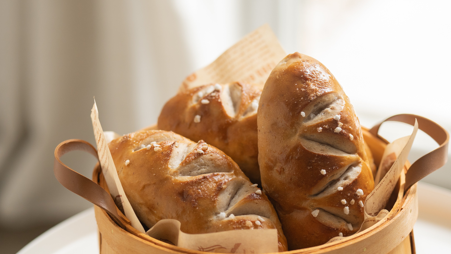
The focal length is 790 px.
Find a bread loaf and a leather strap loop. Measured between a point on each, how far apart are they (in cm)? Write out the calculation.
Bread loaf: at (311, 154), depth ≈ 56.7 cm
Leather strap loop: at (84, 181), depth ≈ 53.5 cm
Gap in the image plane ≈ 15.7 cm
Depth gap = 56.7 - 53.5 = 3.2 cm
Straight-line distance = √(gap in the image plane² + depth gap²) = √(15.7² + 3.2²) = 16.0 cm
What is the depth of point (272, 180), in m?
0.583
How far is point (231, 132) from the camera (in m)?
0.638
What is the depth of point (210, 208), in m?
0.547
